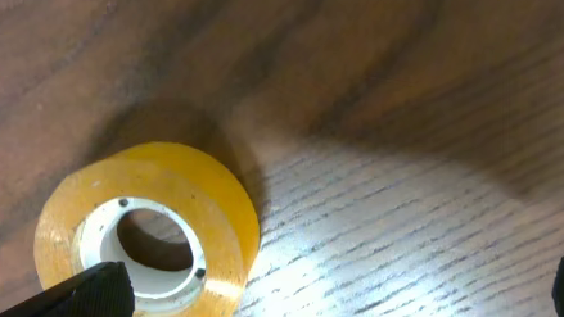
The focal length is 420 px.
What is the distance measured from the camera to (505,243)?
0.112 meters

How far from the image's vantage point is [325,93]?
11.0 centimetres

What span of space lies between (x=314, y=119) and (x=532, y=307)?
0.084 meters

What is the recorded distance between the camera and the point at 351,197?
116 mm

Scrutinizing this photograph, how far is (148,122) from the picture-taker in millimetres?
121

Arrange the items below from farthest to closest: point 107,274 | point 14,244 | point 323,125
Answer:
point 14,244, point 323,125, point 107,274

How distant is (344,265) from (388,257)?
0.042 feet

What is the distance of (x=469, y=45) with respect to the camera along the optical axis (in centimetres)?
10.0

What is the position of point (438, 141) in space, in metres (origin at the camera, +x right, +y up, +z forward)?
(0.042, 0.004, 0.108)

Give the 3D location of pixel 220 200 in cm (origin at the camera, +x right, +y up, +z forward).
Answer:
(-1.5, -1.0, 10.8)

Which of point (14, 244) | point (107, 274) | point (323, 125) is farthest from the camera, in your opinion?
point (14, 244)

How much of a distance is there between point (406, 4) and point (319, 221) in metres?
0.063

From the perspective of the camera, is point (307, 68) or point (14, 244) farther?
point (14, 244)

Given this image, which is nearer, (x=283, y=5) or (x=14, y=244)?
(x=283, y=5)

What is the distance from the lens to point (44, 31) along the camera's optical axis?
0.120 m

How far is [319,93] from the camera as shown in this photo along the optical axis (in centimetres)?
11.0

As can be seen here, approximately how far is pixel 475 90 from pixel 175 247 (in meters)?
0.097

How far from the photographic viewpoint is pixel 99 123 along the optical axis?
124mm

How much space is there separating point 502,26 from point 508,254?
63 mm

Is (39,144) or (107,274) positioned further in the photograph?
(39,144)

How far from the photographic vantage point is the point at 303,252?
123mm

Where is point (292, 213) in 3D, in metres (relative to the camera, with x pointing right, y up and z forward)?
(0.003, -0.016, 0.120)

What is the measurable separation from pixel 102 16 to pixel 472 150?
0.106 metres
